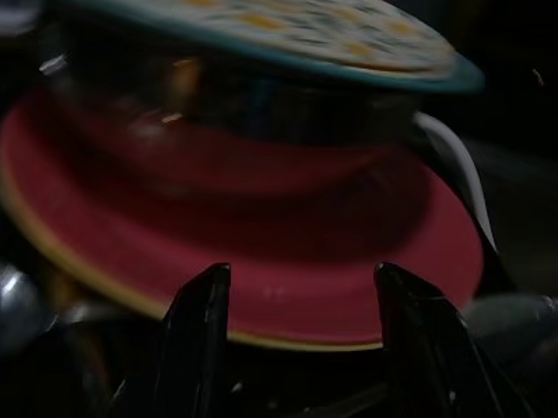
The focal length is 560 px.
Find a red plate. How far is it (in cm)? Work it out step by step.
Pixel: (304, 255)
Endpoints: (2, 195), (480, 271)
Size in the image = sqrt((480 - 2)**2 + (271 - 195)**2) = 484 px
True size ~ 18.2 cm
Distance from the camera = focal length * true size / size in the image = 560 * 18.2 / 484 = 21.1 cm
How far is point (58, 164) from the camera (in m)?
0.219
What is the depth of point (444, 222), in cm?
25.2
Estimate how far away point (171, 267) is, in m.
0.194
